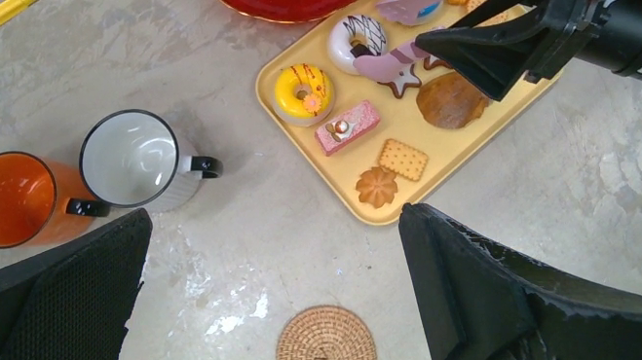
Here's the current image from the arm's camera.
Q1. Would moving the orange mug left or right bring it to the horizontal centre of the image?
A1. right

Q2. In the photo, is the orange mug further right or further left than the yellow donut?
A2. left

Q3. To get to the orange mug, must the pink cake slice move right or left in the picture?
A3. left

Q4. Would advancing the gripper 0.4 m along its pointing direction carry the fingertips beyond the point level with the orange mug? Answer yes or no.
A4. yes

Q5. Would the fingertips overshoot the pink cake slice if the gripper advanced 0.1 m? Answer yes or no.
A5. no

